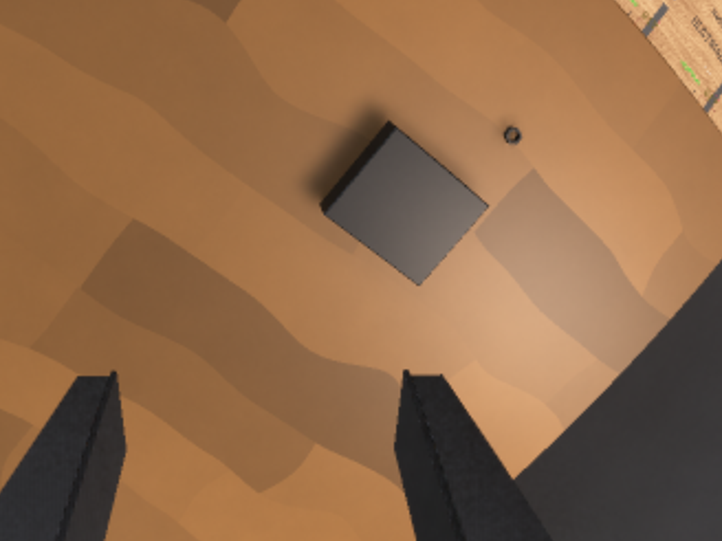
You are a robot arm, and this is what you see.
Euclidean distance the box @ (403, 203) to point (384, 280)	60 millimetres
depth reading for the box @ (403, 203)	402 millimetres
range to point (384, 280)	442 millimetres
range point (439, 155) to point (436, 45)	65 millimetres
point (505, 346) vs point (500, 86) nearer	point (500, 86)
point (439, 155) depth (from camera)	416 millimetres
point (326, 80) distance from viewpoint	386 millimetres
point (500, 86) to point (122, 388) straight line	304 millimetres
